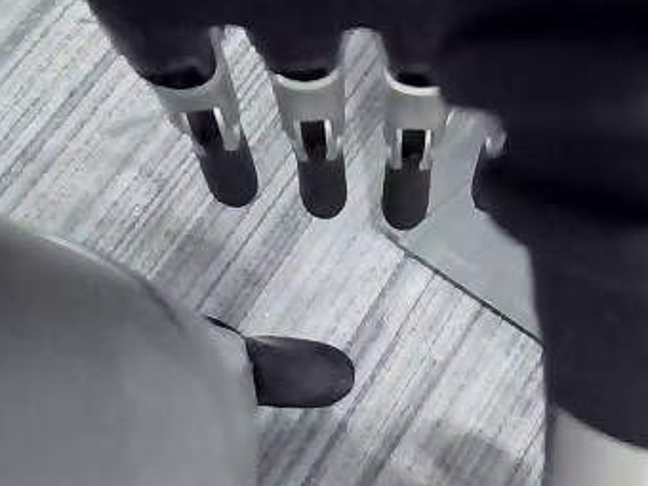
Q1. If you measured from the camera, would the surface at <324, 189> or the surface at <397, 101> be closer?
A1. Of the surface at <324, 189> and the surface at <397, 101>, nearest the camera position is the surface at <397, 101>.

Q2. Would the surface at <246, 267> be more than 1100 mm from the camera in this shot? Return a boolean.
A2. false

Q3. If I'm looking through this camera, how far away is the surface at <18, 73>? I need it in mm.
A3. Looking through the camera, the surface at <18, 73> is about 597 mm away.

Q4. Range to the surface at <414, 336>? I need it in mm.
A4. In this image, the depth of the surface at <414, 336> is roughly 581 mm.

Q5. Depth of the surface at <225, 254> from the viewer? I need it in mm.
A5. In this image, the depth of the surface at <225, 254> is roughly 572 mm.

Q6. At what distance from the camera does the surface at <298, 332> appear? I need it in mm.
A6. Along the camera's viewing axis, the surface at <298, 332> is 561 mm out.

Q7. What distance is there between the surface at <298, 332> and the surface at <414, 336>? I need it in mm.
A7. The estimated distance from the surface at <414, 336> to the surface at <298, 332> is 120 mm.

